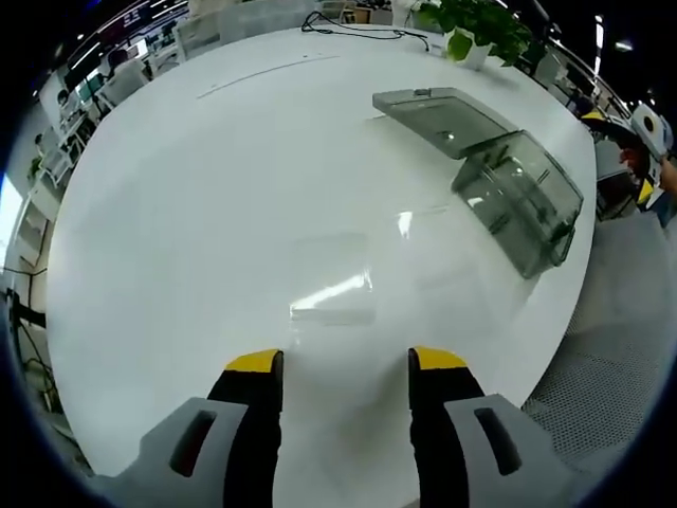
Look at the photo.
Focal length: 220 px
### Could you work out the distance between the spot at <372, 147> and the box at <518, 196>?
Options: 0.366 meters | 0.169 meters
0.169 meters

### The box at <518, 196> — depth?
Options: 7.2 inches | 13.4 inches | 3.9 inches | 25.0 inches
7.2 inches

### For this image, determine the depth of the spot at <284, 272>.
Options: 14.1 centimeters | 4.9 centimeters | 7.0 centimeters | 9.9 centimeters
14.1 centimeters

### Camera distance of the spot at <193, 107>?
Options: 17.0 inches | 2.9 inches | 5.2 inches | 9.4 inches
9.4 inches

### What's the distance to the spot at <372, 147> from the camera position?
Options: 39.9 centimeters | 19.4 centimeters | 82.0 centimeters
19.4 centimeters

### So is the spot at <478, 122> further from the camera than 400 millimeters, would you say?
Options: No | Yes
No

